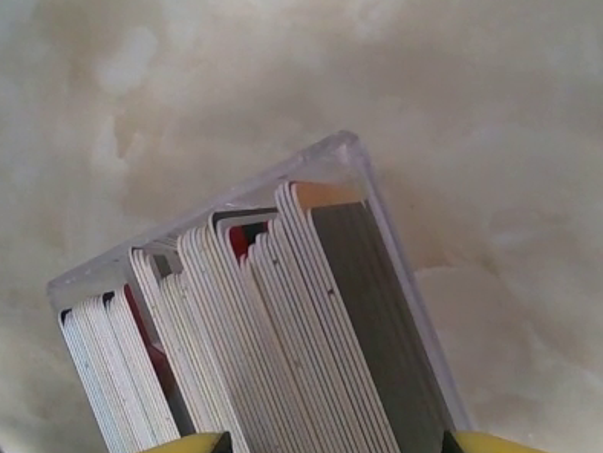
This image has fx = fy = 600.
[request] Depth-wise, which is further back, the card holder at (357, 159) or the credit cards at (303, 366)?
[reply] card holder
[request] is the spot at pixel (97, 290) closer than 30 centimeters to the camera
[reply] Yes.
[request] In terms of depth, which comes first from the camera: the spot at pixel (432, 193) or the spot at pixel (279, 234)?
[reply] spot at pixel (279, 234)
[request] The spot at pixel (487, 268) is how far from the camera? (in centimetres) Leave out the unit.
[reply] 15.4
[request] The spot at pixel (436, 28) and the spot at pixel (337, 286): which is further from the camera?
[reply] spot at pixel (436, 28)
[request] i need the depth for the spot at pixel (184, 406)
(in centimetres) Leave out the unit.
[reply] 11.9
